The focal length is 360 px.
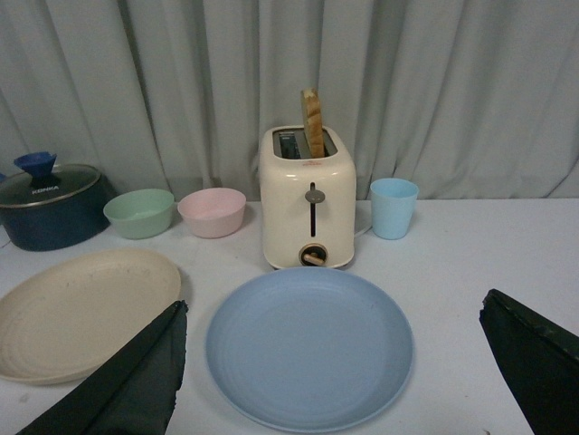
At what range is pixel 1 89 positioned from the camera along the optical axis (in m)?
0.599

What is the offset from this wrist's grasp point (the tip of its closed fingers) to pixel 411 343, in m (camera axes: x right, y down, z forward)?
(0.120, 0.105, 0.279)

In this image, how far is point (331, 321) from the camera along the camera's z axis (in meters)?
0.438

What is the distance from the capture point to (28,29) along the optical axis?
1.806ft

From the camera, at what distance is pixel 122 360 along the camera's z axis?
7.8 centimetres

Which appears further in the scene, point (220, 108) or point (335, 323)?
point (220, 108)

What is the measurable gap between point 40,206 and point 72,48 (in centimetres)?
25.0

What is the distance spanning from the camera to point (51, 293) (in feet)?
1.609

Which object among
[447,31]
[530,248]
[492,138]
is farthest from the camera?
[492,138]

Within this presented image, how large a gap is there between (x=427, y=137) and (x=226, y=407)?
53.3 centimetres

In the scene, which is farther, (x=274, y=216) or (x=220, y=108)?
(x=220, y=108)

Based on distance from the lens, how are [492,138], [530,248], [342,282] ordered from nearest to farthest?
[342,282] → [530,248] → [492,138]

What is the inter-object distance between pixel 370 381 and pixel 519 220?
0.468 m

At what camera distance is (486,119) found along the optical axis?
0.611m

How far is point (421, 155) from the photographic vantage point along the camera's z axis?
656mm

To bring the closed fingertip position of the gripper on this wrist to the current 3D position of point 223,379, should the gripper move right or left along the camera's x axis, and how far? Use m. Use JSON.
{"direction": "left", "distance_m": 0.075}

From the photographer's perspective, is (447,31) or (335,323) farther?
(447,31)

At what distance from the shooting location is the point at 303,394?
0.355 meters

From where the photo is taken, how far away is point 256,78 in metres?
0.594

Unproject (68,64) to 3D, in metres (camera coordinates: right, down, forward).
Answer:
(-0.354, -0.251, 0.569)

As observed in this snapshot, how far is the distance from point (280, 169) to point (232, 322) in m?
0.198

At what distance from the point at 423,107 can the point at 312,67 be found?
19.6 centimetres

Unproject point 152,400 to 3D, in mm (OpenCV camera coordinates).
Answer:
(-32, 41, 83)

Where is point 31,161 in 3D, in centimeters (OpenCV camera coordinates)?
(-43.6, -10.1, 60.1)

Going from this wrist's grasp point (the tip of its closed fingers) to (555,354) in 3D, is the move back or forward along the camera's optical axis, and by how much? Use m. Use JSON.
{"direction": "back", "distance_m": 0.029}

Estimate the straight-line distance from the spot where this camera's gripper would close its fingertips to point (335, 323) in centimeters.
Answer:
35.3

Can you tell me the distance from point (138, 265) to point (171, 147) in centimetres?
24.3
